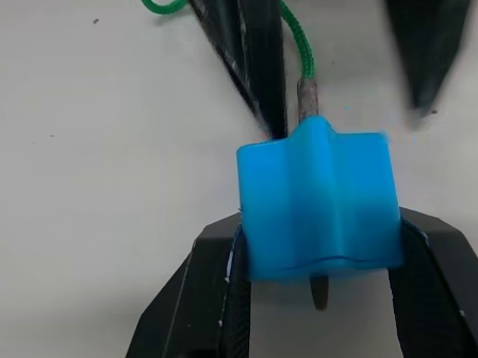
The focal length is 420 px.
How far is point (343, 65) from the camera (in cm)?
11.1
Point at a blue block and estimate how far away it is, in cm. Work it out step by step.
Location: (319, 200)
Endpoints: (308, 118), (327, 274)
Size in the image = sqrt((327 - 308)^2 + (274 - 118)^2) = 157 px
Physical size: about 3.1 cm
Distance from the camera = focal length * physical size / size in the image = 420 * 3.1 / 157 = 8.3 cm
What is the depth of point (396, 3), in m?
0.090
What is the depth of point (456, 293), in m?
0.062
